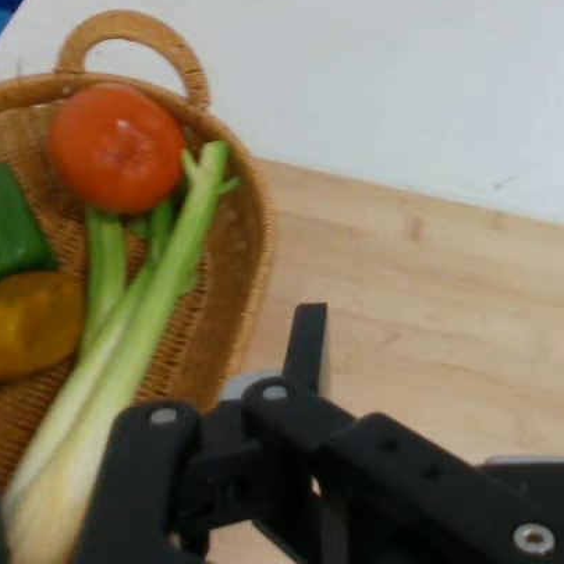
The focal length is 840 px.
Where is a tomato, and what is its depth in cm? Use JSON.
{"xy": [116, 145], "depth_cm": 56.2}
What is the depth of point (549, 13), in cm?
85.4
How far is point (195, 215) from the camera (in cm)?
56.8
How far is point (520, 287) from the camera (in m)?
0.648
